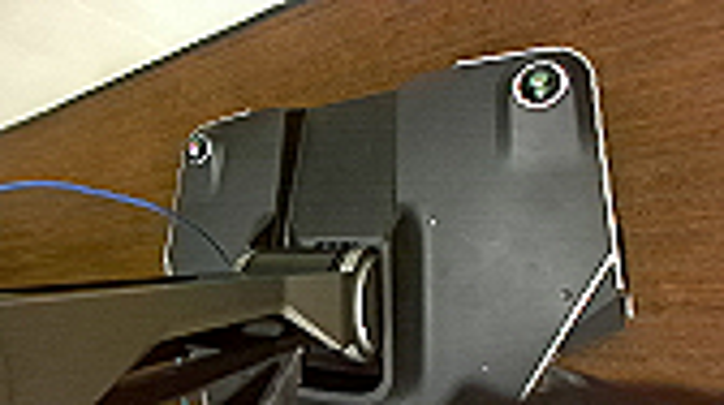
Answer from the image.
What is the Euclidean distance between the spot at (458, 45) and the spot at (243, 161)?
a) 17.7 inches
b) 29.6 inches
a
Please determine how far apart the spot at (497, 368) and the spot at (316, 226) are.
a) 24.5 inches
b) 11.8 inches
b
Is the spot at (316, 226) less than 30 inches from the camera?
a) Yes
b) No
a
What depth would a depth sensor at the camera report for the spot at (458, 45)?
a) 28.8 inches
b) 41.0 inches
a
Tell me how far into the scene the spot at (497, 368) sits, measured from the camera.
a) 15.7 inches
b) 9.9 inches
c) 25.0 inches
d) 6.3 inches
a
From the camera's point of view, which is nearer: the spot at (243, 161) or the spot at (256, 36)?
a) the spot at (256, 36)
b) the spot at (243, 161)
b
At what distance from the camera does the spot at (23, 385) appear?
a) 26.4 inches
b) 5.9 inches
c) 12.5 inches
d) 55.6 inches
b
